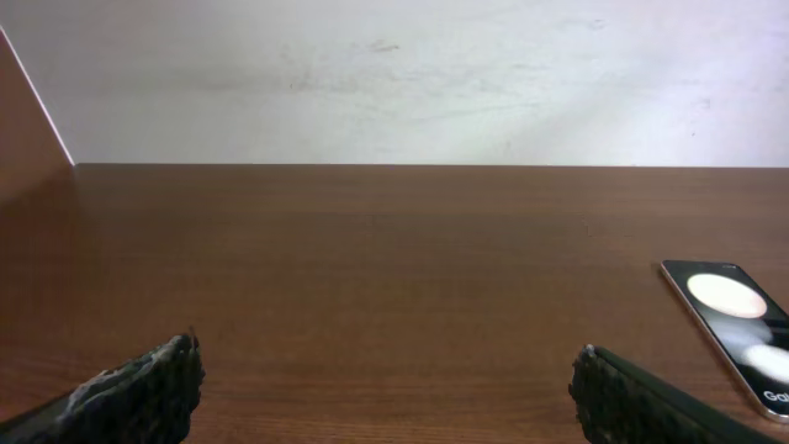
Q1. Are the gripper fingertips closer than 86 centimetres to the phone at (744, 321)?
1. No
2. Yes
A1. 2

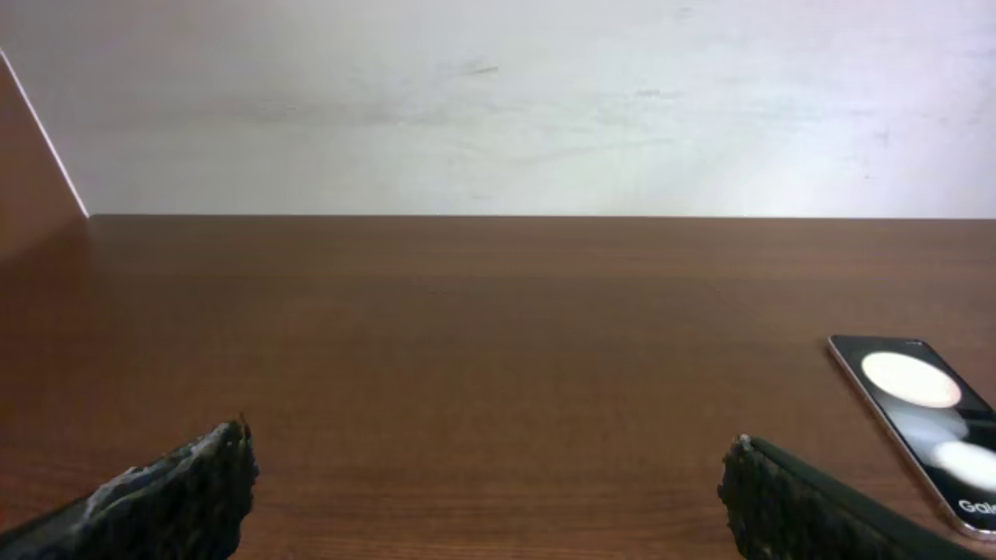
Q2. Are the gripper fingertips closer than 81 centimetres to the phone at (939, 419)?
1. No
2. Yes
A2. 2

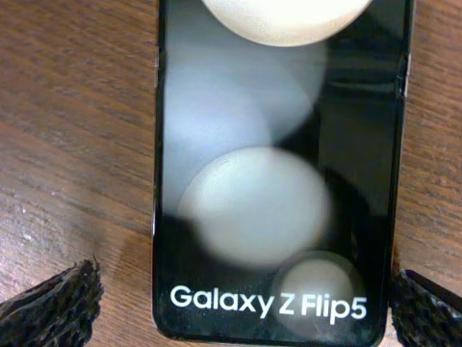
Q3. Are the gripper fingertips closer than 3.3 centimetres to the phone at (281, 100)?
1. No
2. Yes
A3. 1

